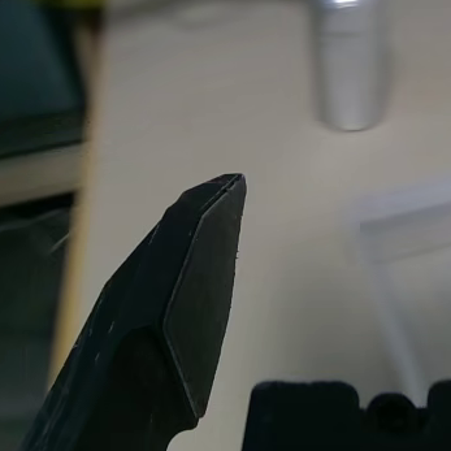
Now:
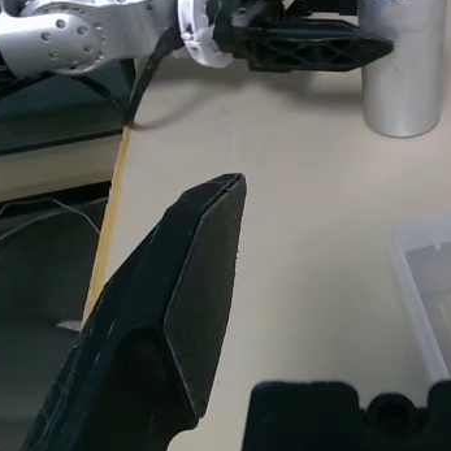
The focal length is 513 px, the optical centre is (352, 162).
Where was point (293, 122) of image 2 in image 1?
[251, 121]
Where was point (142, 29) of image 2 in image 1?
moved
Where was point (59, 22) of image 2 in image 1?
moved
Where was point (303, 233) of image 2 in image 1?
[266, 217]
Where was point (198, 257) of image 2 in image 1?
on the gripper
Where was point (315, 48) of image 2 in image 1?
moved
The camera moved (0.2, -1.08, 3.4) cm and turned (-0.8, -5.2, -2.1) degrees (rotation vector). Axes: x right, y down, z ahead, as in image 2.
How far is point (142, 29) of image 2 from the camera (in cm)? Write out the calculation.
Match in image 1: it moved, so can't triangulate
Estimated depth ≈ 33.7 cm
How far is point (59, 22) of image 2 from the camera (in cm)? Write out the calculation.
Match in image 1: it moved, so can't triangulate
Estimated depth ≈ 32.4 cm
